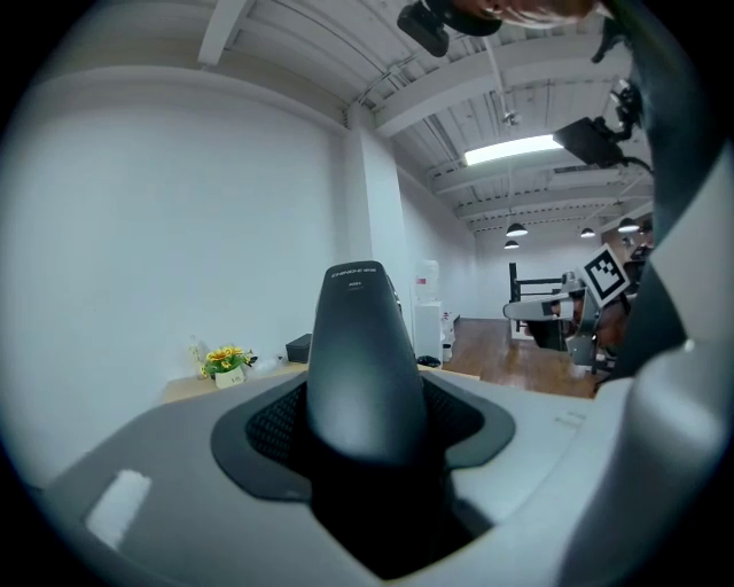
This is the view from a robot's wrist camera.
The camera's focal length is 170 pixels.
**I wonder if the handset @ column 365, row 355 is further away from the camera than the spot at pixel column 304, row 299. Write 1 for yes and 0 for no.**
0

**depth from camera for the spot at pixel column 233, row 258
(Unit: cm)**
About 74.5 centimetres

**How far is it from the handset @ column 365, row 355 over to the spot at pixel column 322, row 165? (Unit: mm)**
About 1521 millimetres

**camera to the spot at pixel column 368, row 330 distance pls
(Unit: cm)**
About 10.2 centimetres

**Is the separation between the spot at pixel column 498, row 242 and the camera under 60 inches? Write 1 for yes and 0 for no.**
0

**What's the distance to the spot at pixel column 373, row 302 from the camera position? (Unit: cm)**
About 11.3 centimetres

